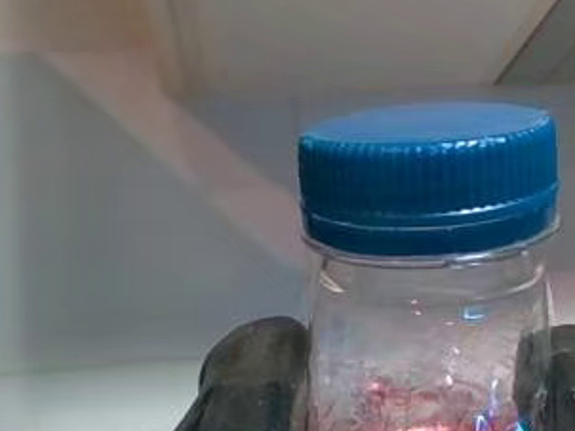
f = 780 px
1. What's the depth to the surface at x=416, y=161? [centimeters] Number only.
7.4
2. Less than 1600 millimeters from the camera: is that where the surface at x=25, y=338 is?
yep
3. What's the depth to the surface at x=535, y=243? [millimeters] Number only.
83
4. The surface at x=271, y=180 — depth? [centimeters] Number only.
71.9
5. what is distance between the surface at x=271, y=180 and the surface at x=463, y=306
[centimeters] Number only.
63.9
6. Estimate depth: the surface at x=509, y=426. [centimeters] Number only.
8.4
